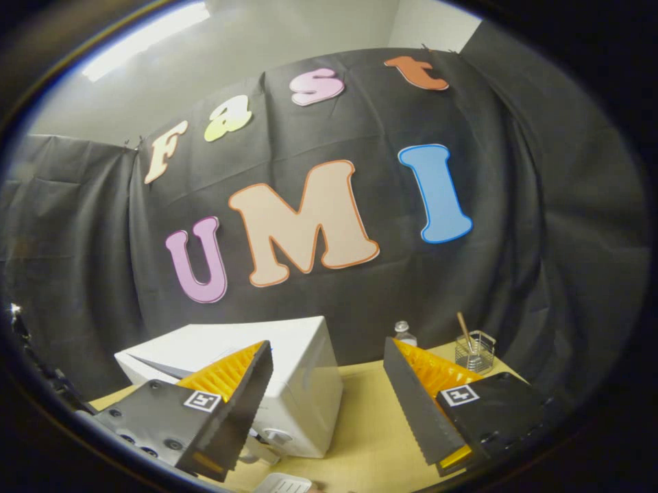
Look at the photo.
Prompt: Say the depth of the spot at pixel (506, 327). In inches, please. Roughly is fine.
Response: 19in

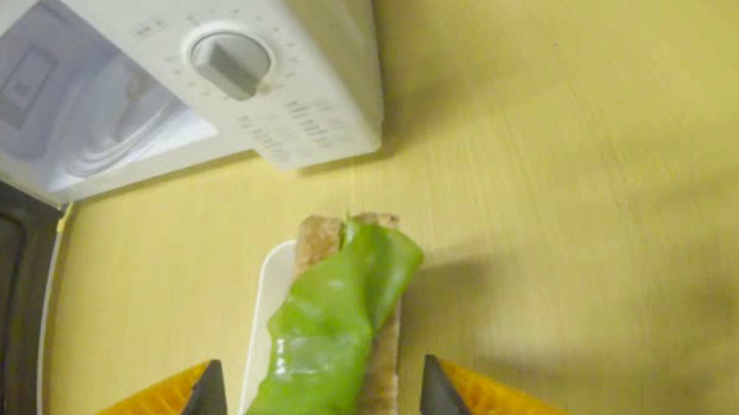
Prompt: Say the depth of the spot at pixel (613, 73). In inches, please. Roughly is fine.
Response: 10in

